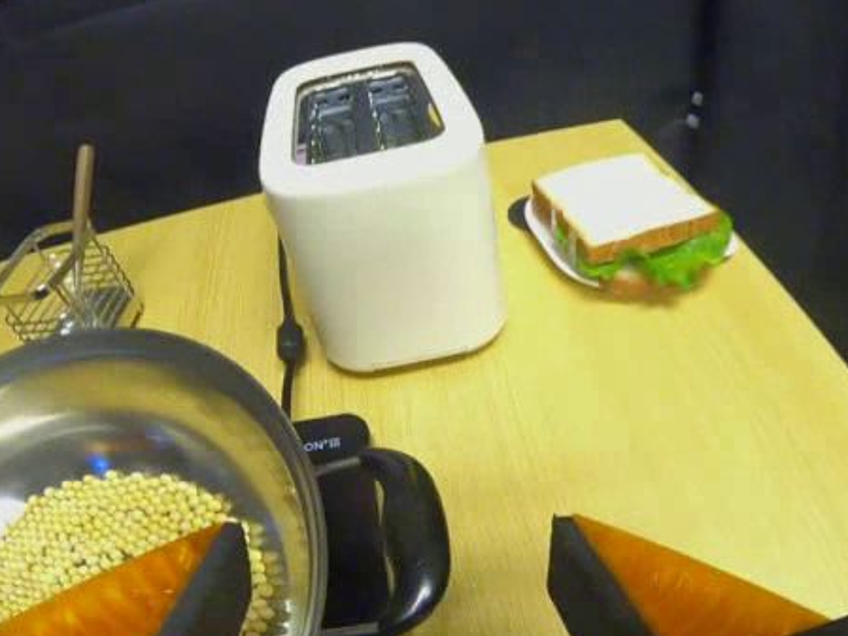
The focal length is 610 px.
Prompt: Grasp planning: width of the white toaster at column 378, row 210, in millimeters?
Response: 112 mm.

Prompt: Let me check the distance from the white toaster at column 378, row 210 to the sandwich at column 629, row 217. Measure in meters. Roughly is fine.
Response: 0.18 m.

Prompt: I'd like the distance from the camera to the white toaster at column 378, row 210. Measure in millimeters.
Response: 298 mm.

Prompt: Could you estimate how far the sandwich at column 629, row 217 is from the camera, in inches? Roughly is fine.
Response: 15 in.

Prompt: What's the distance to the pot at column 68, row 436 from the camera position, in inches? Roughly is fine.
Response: 10 in.

